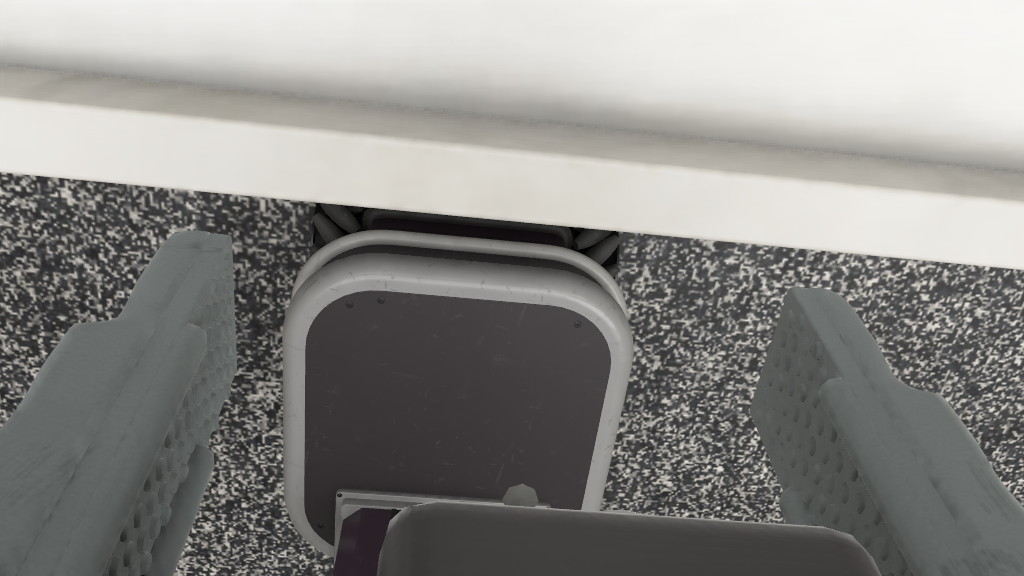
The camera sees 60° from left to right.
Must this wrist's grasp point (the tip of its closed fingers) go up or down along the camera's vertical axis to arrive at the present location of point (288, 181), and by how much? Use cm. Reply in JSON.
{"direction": "up", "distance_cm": 3.4}

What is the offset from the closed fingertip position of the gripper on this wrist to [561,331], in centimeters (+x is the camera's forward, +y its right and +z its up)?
(83.3, 5.6, -4.1)

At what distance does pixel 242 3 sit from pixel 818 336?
0.539 feet

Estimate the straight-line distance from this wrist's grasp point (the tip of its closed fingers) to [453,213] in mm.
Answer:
76

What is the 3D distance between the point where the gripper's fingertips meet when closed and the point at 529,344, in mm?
842

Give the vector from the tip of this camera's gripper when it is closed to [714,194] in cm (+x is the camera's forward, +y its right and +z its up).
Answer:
(6.9, 5.2, 3.1)

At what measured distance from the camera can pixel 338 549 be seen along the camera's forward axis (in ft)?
3.44

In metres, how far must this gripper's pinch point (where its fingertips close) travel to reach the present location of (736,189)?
0.10

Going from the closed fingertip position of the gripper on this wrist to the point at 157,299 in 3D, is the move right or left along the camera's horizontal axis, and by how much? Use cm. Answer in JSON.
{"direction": "left", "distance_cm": 5.0}

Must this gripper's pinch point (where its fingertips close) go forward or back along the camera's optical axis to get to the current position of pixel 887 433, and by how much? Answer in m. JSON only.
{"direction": "back", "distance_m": 0.037}

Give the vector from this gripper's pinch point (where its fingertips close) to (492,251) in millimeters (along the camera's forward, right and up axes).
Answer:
(867, -22, 49)

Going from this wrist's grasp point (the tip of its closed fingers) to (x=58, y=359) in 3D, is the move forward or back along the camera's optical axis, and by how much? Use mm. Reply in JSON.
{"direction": "back", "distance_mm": 46}

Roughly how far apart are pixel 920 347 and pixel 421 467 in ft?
2.51

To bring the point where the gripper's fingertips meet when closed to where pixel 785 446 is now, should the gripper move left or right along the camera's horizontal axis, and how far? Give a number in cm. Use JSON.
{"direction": "right", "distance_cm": 4.7}

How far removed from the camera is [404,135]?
8.65 inches

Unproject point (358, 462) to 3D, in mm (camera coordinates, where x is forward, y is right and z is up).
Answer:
(1073, -185, -211)

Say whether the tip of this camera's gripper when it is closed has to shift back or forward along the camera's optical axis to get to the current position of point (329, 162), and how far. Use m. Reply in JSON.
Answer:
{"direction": "forward", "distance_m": 0.062}

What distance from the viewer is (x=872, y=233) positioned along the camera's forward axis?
23.5cm

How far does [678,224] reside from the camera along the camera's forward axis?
0.23 meters

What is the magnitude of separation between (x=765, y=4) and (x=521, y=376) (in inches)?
31.92
